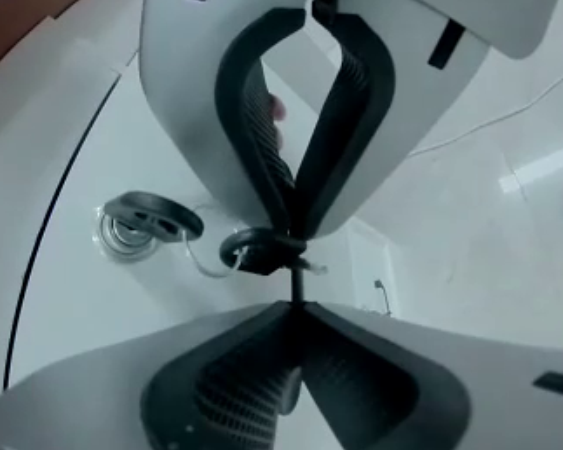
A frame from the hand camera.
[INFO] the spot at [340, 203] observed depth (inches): 4.4
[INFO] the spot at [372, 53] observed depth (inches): 2.7
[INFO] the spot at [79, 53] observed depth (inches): 6.1
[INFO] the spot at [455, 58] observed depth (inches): 2.7
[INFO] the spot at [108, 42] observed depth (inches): 6.9
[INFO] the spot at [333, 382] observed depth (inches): 3.2
